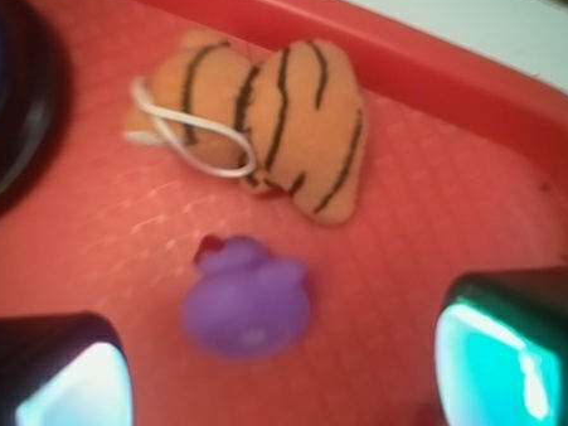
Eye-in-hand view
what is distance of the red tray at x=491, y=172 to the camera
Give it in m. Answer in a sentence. The red tray at x=491, y=172 appears at a camera distance of 0.130 m.
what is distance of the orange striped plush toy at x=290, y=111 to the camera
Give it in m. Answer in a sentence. The orange striped plush toy at x=290, y=111 appears at a camera distance of 0.095 m.
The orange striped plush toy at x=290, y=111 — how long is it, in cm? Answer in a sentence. The physical length of the orange striped plush toy at x=290, y=111 comes to roughly 5.2 cm.
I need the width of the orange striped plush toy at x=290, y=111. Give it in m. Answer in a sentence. The orange striped plush toy at x=290, y=111 measures 0.036 m across.
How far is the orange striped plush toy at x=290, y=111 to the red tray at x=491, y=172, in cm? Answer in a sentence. A straight line from the orange striped plush toy at x=290, y=111 to the red tray at x=491, y=172 would be 7.4 cm long.
